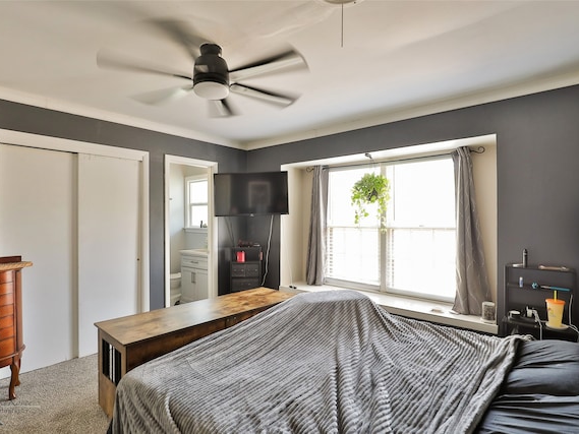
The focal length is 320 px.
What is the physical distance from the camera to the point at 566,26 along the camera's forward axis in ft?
6.25

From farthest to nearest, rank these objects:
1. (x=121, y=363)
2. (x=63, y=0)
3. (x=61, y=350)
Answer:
1. (x=61, y=350)
2. (x=121, y=363)
3. (x=63, y=0)

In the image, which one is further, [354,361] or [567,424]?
[354,361]

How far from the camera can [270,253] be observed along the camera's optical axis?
4592mm

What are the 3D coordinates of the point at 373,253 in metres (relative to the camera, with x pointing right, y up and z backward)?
(1.07, -0.46, -4.15)

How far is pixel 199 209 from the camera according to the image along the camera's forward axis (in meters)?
5.52

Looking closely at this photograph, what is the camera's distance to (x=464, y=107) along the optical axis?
3.00 m

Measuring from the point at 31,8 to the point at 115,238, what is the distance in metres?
2.27

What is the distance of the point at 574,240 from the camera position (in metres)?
2.50

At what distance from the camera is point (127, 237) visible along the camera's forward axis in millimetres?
3536

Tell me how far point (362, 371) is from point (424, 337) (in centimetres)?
69

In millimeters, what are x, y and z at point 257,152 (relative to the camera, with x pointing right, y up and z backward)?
(-464, 937, -4731)

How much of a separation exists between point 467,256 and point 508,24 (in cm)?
208

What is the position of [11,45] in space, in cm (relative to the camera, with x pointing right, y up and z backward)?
(-175, 109, -200)

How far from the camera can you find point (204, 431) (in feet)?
4.02

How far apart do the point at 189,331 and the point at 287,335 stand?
2.15ft

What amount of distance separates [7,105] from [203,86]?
2.15m

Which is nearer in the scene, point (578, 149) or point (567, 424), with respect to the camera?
point (567, 424)

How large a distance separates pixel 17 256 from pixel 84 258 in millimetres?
618

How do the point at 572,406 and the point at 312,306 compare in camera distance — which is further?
the point at 312,306

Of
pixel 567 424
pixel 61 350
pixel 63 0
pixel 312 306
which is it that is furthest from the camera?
pixel 61 350

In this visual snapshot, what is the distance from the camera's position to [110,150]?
3.37 m

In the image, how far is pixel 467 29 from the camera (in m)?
1.91
